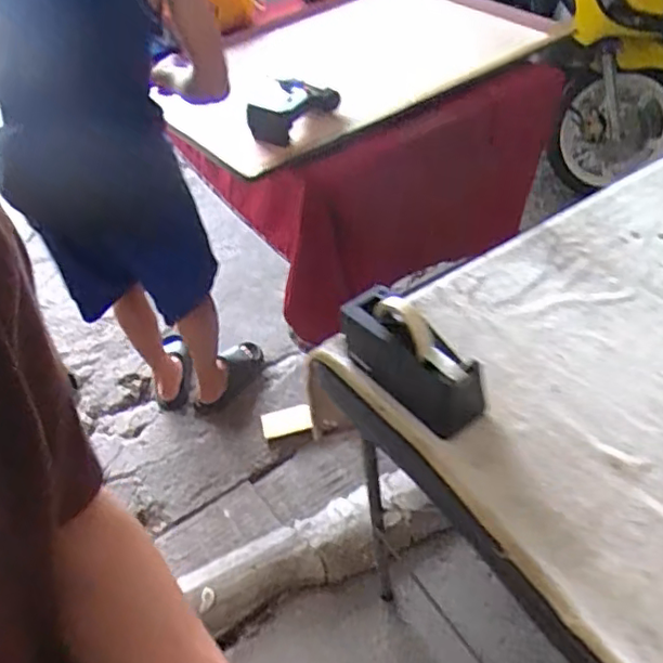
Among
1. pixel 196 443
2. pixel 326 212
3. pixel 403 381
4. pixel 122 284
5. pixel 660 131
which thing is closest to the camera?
pixel 403 381

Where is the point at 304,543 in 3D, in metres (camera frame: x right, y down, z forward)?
(-0.060, 0.475, 1.484)

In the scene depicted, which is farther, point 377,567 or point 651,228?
point 377,567

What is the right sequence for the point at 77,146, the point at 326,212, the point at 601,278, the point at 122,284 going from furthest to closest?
the point at 326,212 > the point at 122,284 > the point at 77,146 > the point at 601,278

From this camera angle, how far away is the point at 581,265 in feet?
3.391

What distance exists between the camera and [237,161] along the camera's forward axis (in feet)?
4.404

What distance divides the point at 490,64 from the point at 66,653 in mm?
1917

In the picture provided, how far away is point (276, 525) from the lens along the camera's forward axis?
1.538m

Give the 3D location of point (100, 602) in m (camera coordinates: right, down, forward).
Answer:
(-0.142, 0.166, 0.405)

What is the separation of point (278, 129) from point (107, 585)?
113.4 centimetres

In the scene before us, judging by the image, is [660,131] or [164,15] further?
[660,131]

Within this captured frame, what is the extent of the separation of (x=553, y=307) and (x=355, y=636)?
816 millimetres

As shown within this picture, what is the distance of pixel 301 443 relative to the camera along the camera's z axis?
1.710 m

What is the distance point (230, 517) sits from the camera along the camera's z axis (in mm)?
1577

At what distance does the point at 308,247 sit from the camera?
156.3 cm

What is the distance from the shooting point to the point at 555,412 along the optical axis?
823 millimetres

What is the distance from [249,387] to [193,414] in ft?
0.560

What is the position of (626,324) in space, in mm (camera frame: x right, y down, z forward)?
(416, -10, 932)

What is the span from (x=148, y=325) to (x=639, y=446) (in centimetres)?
119.0

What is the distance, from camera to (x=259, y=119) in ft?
4.547

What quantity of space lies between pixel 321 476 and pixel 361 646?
16.57 inches

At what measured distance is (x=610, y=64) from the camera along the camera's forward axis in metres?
2.278

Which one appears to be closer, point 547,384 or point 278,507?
point 547,384
